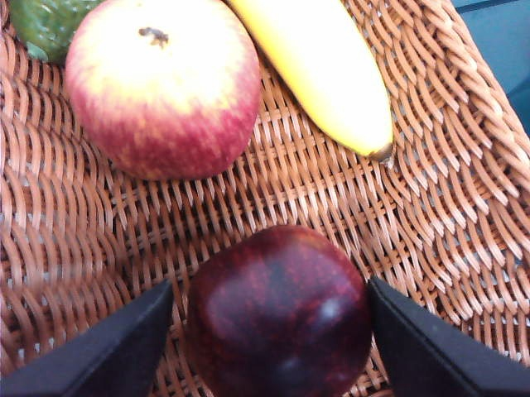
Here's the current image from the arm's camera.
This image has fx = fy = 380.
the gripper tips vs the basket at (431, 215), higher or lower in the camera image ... lower
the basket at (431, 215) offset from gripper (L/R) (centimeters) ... right by 7.0
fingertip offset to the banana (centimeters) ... right by 1.9; up by 6.6; forward by 6.4
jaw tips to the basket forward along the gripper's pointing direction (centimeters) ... 5.1
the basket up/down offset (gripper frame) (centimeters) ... up by 0.5
